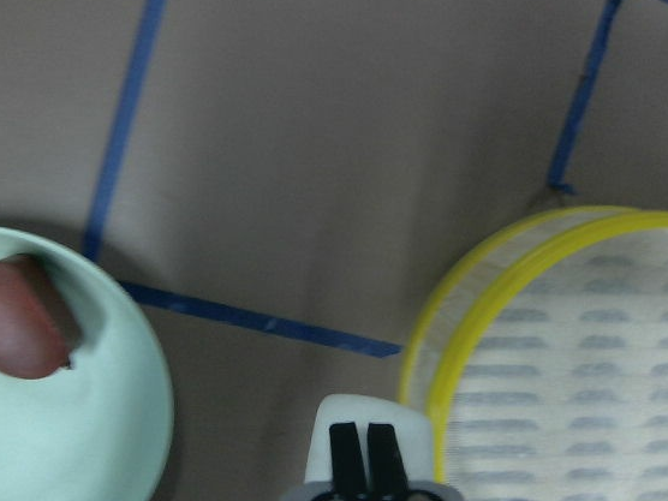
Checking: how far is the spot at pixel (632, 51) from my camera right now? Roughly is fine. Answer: Looks like 13 in.
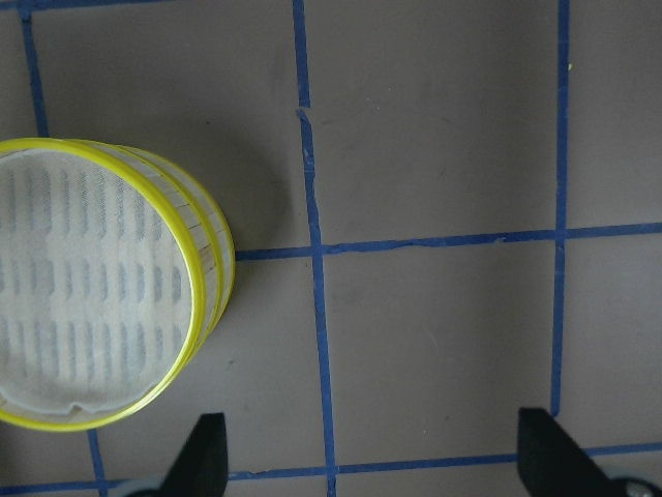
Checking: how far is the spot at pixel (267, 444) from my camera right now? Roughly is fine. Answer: Looks like 20 in.
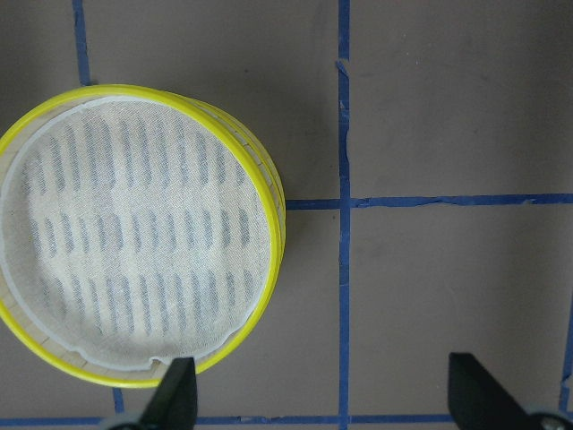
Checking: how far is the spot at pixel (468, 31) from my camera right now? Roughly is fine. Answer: Looks like 15 in.
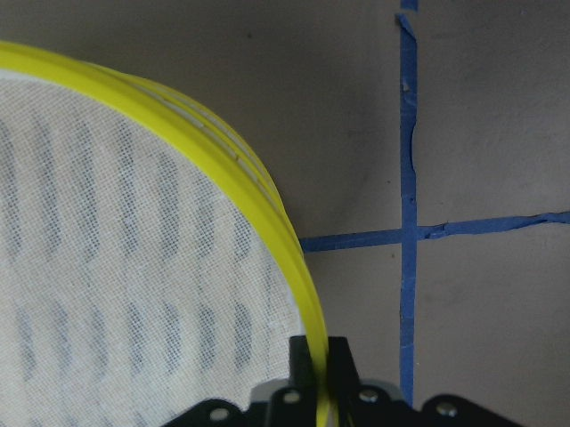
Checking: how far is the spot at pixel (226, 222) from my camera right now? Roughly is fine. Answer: Looks like 7 in.
